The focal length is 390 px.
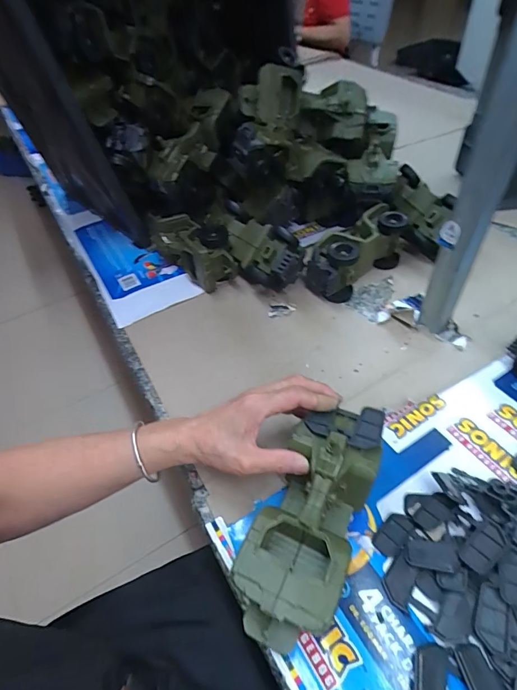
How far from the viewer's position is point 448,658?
29.5 cm

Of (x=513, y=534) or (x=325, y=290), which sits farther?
(x=325, y=290)

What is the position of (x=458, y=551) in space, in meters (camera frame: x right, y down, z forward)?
(0.167, 0.171, 0.327)

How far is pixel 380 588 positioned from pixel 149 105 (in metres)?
0.683

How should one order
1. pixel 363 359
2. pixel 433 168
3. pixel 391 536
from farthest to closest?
pixel 433 168 → pixel 363 359 → pixel 391 536

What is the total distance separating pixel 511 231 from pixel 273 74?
0.460 metres

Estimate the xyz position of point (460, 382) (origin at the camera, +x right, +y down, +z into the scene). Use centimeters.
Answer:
(24.0, 4.4, 46.7)

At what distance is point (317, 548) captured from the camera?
31.5 cm

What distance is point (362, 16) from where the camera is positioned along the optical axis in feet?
6.461

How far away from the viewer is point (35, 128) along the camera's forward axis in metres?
0.660

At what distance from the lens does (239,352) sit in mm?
560

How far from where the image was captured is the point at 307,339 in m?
0.542

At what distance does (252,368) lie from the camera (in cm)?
54.4

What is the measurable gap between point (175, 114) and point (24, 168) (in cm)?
215.4

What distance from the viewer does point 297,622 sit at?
10.43 inches

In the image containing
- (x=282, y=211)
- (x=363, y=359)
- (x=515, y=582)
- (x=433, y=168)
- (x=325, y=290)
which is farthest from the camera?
(x=433, y=168)

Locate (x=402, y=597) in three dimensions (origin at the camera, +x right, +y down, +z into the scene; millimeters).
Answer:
(119, 209, 326)

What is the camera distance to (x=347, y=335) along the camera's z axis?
537mm

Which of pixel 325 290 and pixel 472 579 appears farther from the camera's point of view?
pixel 325 290

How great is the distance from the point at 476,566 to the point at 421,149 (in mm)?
933

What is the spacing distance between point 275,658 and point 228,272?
45.5 centimetres

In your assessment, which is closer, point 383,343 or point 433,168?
point 383,343

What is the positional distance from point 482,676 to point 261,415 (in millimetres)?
248
